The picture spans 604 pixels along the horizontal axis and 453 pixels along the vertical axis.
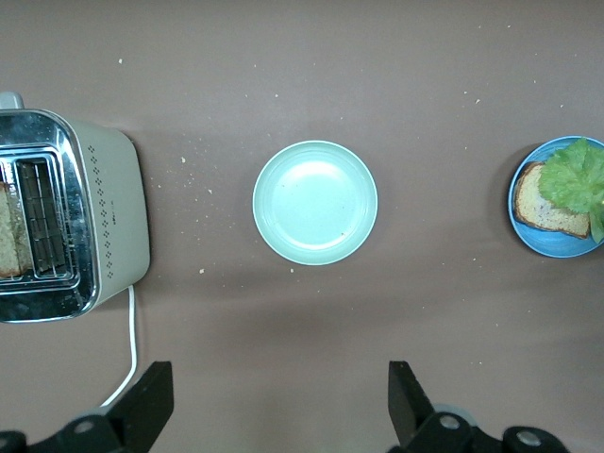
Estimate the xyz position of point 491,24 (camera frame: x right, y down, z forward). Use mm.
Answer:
(294, -326, 573)

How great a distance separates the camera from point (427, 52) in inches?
22.70

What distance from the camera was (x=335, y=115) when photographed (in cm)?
58.6

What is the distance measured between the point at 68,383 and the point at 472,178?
780 mm

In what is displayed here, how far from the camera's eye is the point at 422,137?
595 mm

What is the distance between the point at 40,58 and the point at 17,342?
47.0 centimetres

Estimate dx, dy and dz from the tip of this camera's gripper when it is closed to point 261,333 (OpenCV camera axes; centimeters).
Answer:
(-6.5, 11.7, 46.9)

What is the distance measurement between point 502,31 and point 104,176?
0.63 m

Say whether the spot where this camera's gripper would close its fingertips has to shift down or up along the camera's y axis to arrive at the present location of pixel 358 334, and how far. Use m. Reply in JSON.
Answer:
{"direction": "down", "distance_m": 0.120}

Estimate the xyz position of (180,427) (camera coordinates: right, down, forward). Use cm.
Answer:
(-22.4, 35.7, 65.4)

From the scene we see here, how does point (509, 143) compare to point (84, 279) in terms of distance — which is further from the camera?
point (509, 143)

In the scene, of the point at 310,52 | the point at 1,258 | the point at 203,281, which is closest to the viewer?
the point at 1,258

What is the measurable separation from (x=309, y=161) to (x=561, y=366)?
0.58 m

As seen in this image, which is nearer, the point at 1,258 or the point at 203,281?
the point at 1,258

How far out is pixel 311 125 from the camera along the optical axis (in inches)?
23.13

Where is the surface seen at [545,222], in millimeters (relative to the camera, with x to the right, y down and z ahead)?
(394, -13, 593)

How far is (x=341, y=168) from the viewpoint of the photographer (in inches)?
23.16

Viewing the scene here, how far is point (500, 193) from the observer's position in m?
0.61

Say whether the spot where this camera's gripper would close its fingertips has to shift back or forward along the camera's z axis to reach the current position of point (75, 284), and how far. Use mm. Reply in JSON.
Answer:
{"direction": "forward", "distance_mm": 265}

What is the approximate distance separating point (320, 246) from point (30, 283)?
0.40 meters

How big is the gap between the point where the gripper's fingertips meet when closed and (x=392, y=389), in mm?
50

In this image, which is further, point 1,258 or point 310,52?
point 310,52

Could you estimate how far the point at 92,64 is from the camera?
22.27 inches

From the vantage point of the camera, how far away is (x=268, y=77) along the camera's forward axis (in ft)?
1.89

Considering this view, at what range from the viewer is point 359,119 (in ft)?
1.93

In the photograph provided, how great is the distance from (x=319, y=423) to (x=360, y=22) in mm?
684

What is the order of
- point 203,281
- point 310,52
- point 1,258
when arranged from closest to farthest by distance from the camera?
point 1,258, point 310,52, point 203,281
